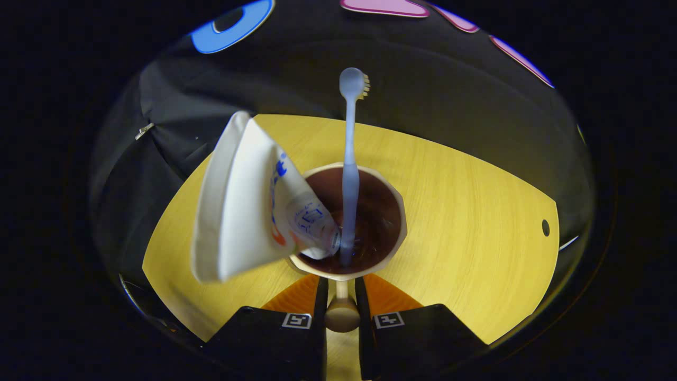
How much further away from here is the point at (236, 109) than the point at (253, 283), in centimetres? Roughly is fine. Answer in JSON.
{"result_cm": 24}
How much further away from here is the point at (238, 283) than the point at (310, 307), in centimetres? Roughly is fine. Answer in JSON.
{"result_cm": 13}
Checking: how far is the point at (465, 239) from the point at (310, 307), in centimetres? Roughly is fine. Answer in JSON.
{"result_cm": 26}
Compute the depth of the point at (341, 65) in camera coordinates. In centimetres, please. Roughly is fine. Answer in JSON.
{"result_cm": 23}
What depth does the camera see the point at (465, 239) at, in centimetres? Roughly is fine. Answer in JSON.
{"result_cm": 21}
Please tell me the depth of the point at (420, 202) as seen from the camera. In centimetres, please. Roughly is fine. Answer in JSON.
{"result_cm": 26}
